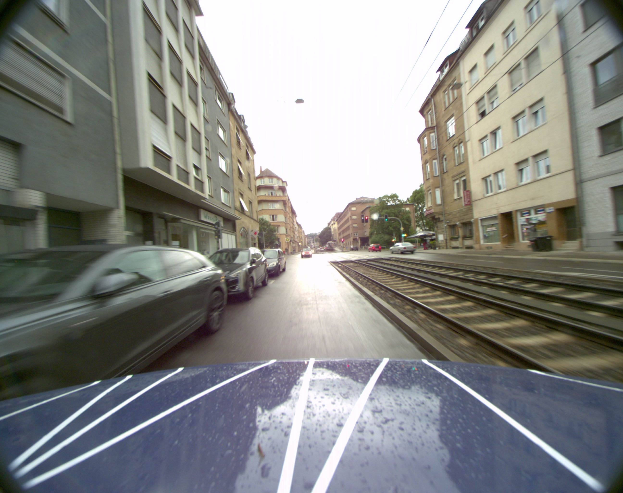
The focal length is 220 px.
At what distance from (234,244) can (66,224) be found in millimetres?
12048

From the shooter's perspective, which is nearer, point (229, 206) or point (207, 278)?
point (207, 278)

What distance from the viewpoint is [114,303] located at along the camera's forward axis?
6.86 ft

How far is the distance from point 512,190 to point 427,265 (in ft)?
36.5

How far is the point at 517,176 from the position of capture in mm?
16867

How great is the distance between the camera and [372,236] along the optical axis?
59607 mm

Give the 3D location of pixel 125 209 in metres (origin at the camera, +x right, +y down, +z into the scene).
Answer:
(-7.19, -1.51, 8.40)

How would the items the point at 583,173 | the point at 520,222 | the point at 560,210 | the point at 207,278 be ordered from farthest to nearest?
the point at 520,222 → the point at 560,210 → the point at 583,173 → the point at 207,278

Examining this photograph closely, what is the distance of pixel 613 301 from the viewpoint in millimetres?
5072

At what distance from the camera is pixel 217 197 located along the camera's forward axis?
1659cm

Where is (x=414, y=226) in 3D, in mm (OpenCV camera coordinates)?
(32932, -7231, 70959)

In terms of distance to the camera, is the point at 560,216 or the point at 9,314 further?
the point at 560,216

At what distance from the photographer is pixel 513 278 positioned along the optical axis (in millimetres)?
8030

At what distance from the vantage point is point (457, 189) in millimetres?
23913

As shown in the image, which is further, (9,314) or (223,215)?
(223,215)

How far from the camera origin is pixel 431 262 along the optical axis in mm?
14121

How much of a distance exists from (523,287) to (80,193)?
1402 centimetres

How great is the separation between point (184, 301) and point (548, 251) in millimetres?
20861

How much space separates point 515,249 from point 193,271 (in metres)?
22.7

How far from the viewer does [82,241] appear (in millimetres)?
7601

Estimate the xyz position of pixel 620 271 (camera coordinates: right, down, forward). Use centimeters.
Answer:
(1183, 86, 841)

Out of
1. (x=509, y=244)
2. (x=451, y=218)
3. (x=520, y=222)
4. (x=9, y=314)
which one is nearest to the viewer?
(x=9, y=314)

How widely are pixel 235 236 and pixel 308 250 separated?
16.0m
